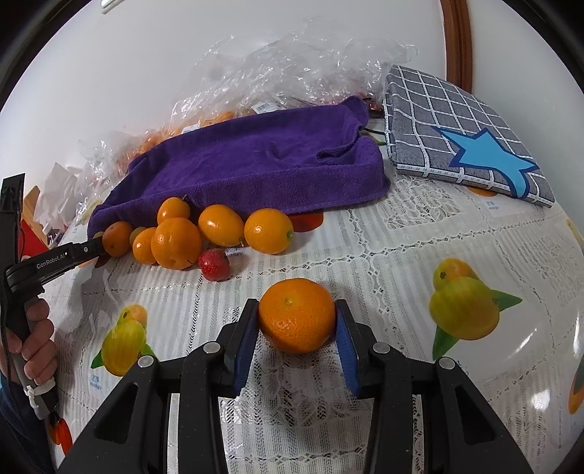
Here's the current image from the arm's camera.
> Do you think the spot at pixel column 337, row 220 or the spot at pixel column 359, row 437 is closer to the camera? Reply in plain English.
Looking at the spot at pixel column 337, row 220 and the spot at pixel column 359, row 437, the camera sits closer to the spot at pixel column 359, row 437.
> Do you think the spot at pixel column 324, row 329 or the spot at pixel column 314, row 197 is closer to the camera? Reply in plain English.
Looking at the spot at pixel column 324, row 329 and the spot at pixel column 314, row 197, the camera sits closer to the spot at pixel column 324, row 329.
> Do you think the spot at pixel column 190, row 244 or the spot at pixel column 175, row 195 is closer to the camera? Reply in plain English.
Looking at the spot at pixel column 190, row 244 and the spot at pixel column 175, row 195, the camera sits closer to the spot at pixel column 190, row 244.
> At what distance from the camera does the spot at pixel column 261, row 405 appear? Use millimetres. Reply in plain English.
From the lens, the spot at pixel column 261, row 405 is about 95 mm away.
